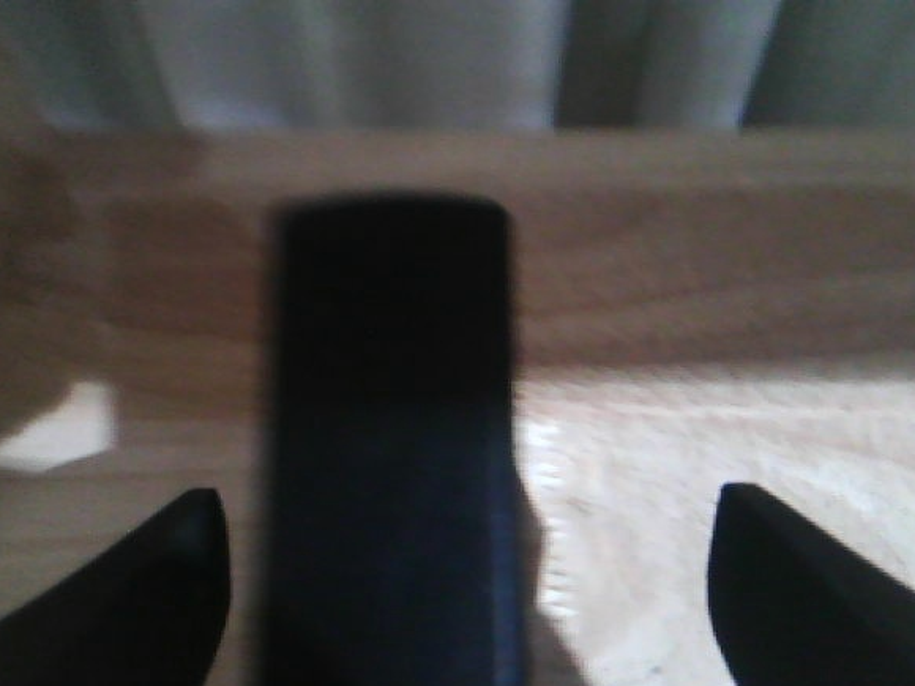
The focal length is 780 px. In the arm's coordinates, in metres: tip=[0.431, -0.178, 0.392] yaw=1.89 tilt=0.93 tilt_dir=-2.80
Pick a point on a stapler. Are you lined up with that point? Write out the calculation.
Stapler: pixel (388, 475)
Where the gripper would land, going straight down: (469, 545)
Gap right in the picture: about -0.013 m
Gap up in the picture: about 0.009 m
Picture right, in the arm's axes = (cos(yaw), sin(yaw)) = (cos(1.89), sin(1.89)) = (-0.314, 0.949)
Picture up, in the arm's axes = (-sin(yaw), cos(yaw)) = (-0.949, -0.314)
Move = gap right * picture right + gap up * picture up = -0.013 * (-0.314, 0.949) + 0.009 * (-0.949, -0.314) = (-0.004, -0.015) m
Goal = tip + move = (0.431, -0.178) + (-0.004, -0.015) = (0.427, -0.193) m
Length of the move = sqrt((-0.004)^2 + (-0.015)^2) = 0.016 m
Lined up (within 0.02 m)? 0.016 < 0.02, so yes
